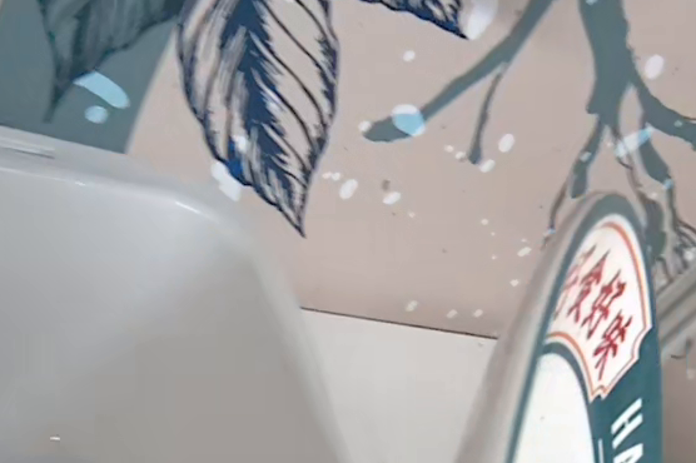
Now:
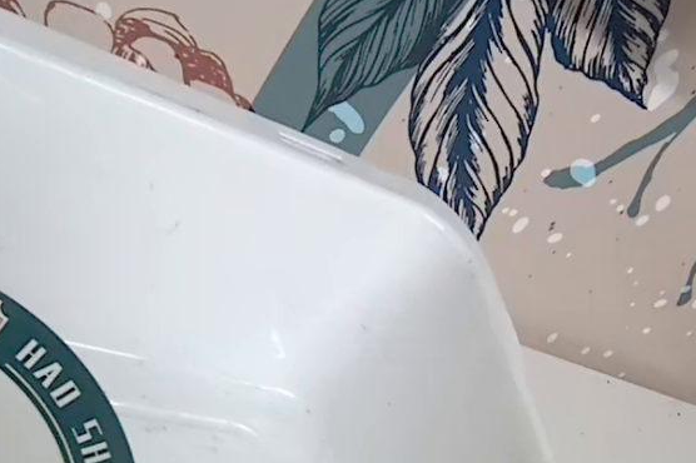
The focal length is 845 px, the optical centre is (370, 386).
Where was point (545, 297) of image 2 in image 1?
[393, 264]
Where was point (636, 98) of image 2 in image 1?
[452, 26]
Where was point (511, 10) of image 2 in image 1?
out of view
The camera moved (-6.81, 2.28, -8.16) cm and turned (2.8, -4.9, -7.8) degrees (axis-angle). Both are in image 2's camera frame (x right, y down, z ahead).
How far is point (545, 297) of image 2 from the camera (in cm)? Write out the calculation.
Match in image 1: (393, 264)
Lens distortion: small, but non-square pixels can throw off triangulation
Depth by eye ≈ 73.2 cm
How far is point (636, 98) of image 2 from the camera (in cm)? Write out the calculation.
Match in image 1: (452, 26)
Lens distortion: small, but non-square pixels can throw off triangulation
Depth by eye ≈ 59.2 cm
